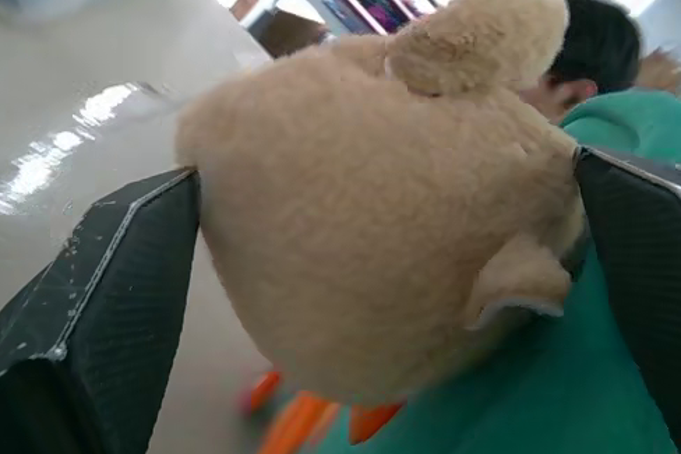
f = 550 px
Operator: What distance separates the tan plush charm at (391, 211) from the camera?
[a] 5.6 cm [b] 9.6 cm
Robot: b
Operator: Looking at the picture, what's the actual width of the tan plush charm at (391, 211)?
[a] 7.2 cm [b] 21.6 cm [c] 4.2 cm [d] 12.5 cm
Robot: a
